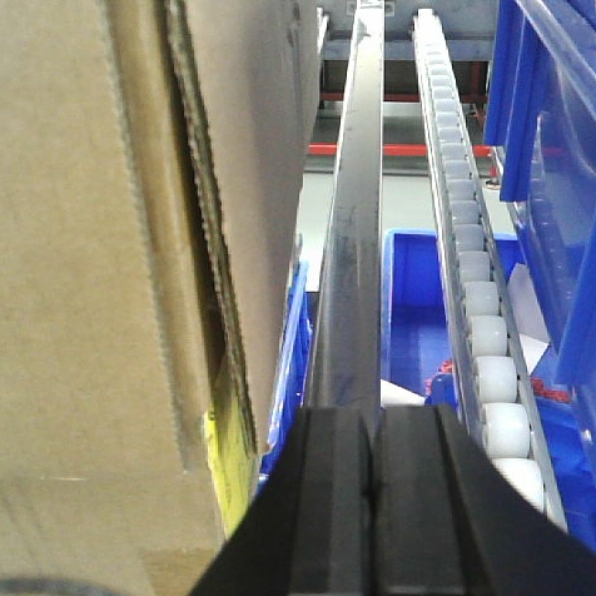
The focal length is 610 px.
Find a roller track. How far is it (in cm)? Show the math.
Position in the image: (471, 302)
Endpoints: (442, 282), (501, 267)
Apparent span = √((501 - 442)² + (282 - 267)²) = 61 px
Physical span ≈ 4.5 cm
Distance = focal length × physical span / apparent span = 610 × 4.5 / 61 = 45.0 cm
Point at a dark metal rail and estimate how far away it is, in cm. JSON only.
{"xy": [353, 251], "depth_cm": 41.3}
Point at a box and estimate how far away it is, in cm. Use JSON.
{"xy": [103, 239], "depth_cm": 13.7}
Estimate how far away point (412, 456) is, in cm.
9.1
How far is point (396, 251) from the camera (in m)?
1.17
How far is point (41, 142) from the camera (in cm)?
12.5
